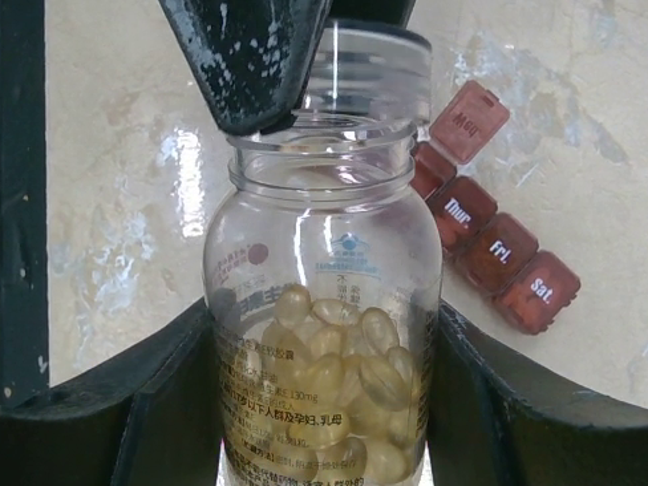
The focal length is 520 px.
**The cap located at <380, 52>: less than 10 cm from camera? (Y/N)**
Y

**What's the camera's distance to the spot at pixel <383, 264>? Give it in cm. No need to be exact.**
9 cm

**The spot at pixel <537, 71> vs the pills located at <327, 404>, which is nearer the lens?**
the pills located at <327, 404>

**I want to know how far the spot at pixel <558, 239> is from the camera. Give it in cm. No need to be exact.**
29 cm

**In the actual world, the pills located at <327, 404> is how far from the cap located at <380, 52>? Give it in cm. No need to be exact.**
6 cm

